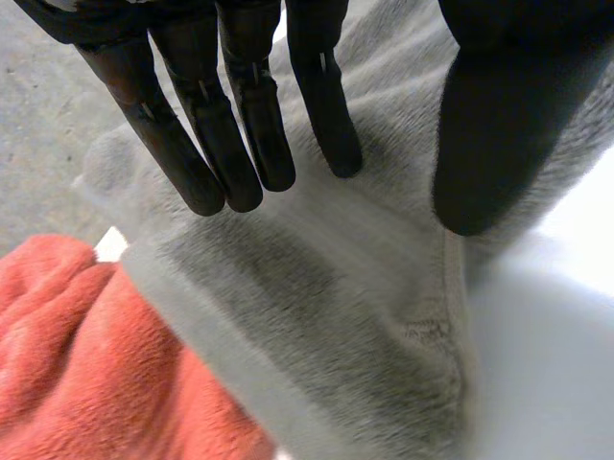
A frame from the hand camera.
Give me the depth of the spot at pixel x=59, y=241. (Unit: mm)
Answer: Around 250 millimeters.
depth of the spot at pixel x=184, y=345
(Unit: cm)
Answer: Around 15.7 centimeters.
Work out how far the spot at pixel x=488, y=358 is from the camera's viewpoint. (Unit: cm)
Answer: Around 11.6 centimeters.
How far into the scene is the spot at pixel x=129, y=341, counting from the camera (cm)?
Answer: Around 15.0 centimeters.
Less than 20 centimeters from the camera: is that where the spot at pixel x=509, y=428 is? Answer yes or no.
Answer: Yes.
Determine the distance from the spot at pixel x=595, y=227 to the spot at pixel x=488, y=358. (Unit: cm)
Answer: Around 5.3 centimeters.
